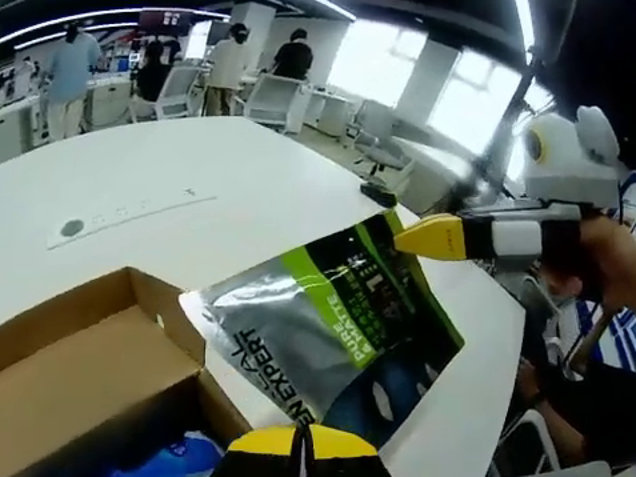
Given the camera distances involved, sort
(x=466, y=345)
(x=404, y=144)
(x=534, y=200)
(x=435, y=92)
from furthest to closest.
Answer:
(x=435, y=92) > (x=404, y=144) > (x=466, y=345) > (x=534, y=200)

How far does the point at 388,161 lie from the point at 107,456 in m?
2.829

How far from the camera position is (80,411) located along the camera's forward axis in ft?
0.274

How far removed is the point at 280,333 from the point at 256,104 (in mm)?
2593

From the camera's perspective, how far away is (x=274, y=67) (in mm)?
2746

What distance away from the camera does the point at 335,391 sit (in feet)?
0.417

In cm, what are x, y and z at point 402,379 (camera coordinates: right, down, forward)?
(5.4, 8.5, 15.3)

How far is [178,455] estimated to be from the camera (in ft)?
0.375

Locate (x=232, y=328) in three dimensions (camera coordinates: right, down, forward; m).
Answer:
(-0.038, 0.039, 0.116)

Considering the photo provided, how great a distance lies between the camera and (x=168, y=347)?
15.7 cm

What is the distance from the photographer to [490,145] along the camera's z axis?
66.3 cm

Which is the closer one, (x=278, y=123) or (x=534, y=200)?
(x=534, y=200)

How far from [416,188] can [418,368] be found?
7.853ft

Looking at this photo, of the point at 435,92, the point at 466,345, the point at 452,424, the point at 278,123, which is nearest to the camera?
the point at 452,424

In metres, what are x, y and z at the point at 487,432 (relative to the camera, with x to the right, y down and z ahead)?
(0.218, 0.224, 0.238)

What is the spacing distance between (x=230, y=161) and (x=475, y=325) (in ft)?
1.979

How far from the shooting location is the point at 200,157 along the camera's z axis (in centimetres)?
59.4

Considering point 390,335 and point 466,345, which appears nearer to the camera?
point 390,335

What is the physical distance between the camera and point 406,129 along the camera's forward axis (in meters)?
4.094

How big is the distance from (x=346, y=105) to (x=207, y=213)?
4.416 metres

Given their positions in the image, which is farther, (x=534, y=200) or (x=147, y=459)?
(x=534, y=200)

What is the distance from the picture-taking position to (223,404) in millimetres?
122

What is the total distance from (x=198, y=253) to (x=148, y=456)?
0.259m
